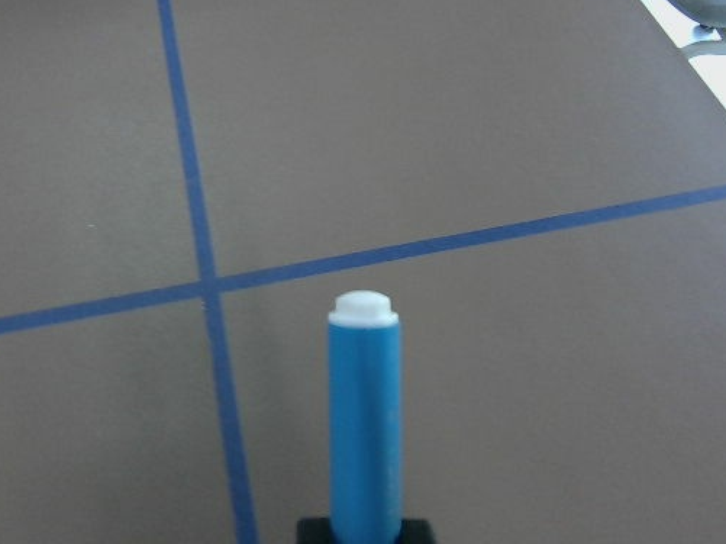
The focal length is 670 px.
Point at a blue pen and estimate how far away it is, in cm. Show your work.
Pixel: (365, 417)
Edges: (331, 417), (400, 417)
Size in pixels = 400 - 331 = 69 px
Actual size ≈ 1.5 cm
Distance from the camera = focal length * actual size / size in pixels = 670 * 1.5 / 69 = 14.6 cm
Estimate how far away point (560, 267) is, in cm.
42.6
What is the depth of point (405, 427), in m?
0.36
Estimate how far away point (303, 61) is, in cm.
52.4
